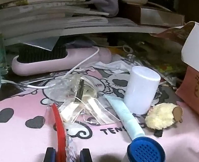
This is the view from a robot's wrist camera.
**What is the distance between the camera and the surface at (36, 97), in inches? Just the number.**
7.6

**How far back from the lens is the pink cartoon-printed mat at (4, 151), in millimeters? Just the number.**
110

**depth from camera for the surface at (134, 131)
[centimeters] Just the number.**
15.1

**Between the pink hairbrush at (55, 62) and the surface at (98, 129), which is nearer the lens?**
surface at (98, 129)

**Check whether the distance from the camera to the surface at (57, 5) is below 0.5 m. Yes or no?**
Yes

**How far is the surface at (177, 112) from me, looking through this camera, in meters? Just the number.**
0.170

